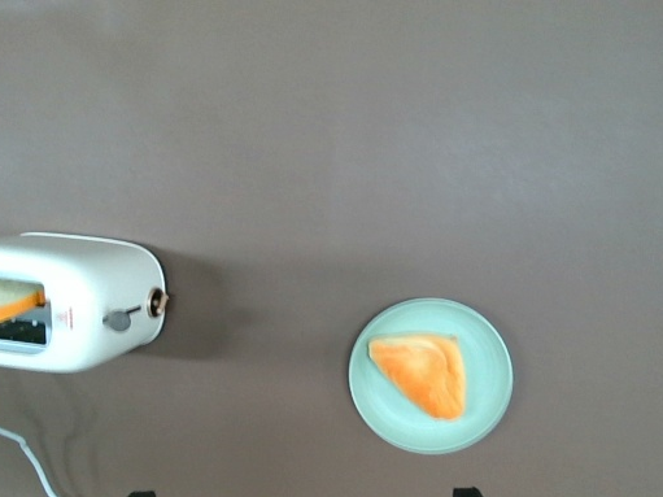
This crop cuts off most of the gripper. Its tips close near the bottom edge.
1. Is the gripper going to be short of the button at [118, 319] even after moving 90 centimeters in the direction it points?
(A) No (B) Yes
A
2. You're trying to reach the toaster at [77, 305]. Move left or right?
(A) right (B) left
B
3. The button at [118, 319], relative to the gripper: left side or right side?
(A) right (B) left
B
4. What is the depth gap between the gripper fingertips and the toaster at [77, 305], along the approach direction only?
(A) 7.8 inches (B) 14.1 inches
B
